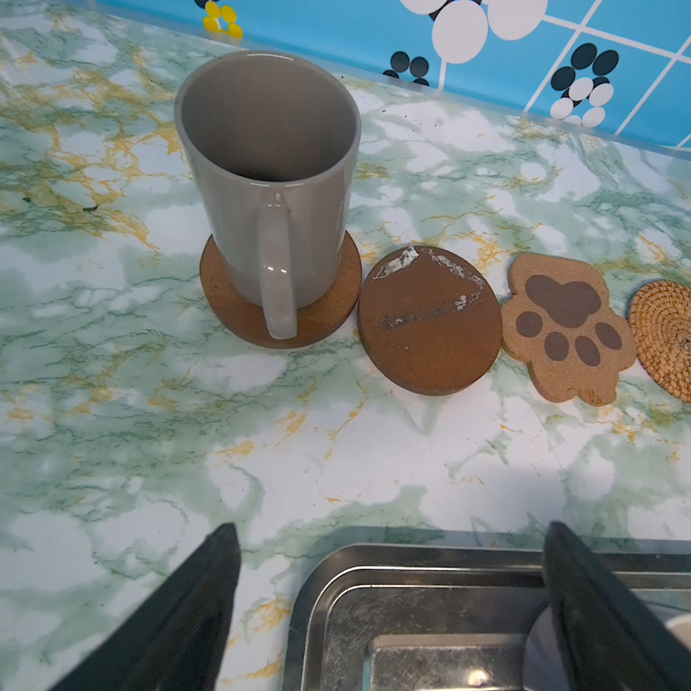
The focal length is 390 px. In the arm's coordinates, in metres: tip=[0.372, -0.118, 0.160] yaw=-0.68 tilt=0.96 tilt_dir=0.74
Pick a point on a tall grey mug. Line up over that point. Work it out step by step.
Tall grey mug: pixel (268, 121)
Where the gripper would land: (330, 538)
Offset right in the image ≈ -0.055 m
Offset up in the image ≈ 0.190 m
Image right, in the arm's axes = (cos(yaw), sin(yaw)) = (cos(-0.68), sin(-0.68)) = (0.778, -0.629)
Image up, in the arm's axes = (-sin(yaw), cos(yaw)) = (0.629, 0.778)
Move = offset right · image right + offset up · image up = -0.055 · (0.778, -0.629) + 0.190 · (0.629, 0.778) = (0.077, 0.182) m
Target = tip + move = (0.372, -0.118) + (0.077, 0.182) = (0.449, 0.064) m
Distance to move = √(0.077² + 0.182²) = 0.198 m
Lined up already (within 0.02 m)? 0.198 ≥ 0.02, so no
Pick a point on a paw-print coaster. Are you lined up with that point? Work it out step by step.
Paw-print coaster: pixel (567, 334)
Where the gripper would land: (330, 538)
Offset right in the image ≈ 0.176 m
Offset up in the image ≈ 0.132 m
Image right, in the arm's axes = (cos(yaw), sin(yaw)) = (cos(-0.68), sin(-0.68)) = (0.778, -0.629)
Image up, in the arm's axes = (-sin(yaw), cos(yaw)) = (0.629, 0.778)
Move = offset right · image right + offset up · image up = 0.176 · (0.778, -0.629) + 0.132 · (0.629, 0.778) = (0.220, -0.008) m
Target = tip + move = (0.372, -0.118) + (0.220, -0.008) = (0.592, -0.126) m
Distance to move = √(0.220² + (-0.008)²) = 0.220 m
Lined up (within 0.02 m)? 0.220 ≥ 0.02, so no
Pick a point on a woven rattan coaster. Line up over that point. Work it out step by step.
Woven rattan coaster: pixel (690, 351)
Where the gripper would land: (330, 538)
Offset right in the image ≈ 0.291 m
Offset up in the image ≈ 0.127 m
Image right, in the arm's axes = (cos(yaw), sin(yaw)) = (cos(-0.68), sin(-0.68)) = (0.778, -0.629)
Image up, in the arm's axes = (-sin(yaw), cos(yaw)) = (0.629, 0.778)
Move = offset right · image right + offset up · image up = 0.291 · (0.778, -0.629) + 0.127 · (0.629, 0.778) = (0.306, -0.084) m
Target = tip + move = (0.372, -0.118) + (0.306, -0.084) = (0.678, -0.202) m
Distance to move = √(0.306² + (-0.084)²) = 0.317 m
Lined up already (within 0.02 m)? 0.317 ≥ 0.02, so no
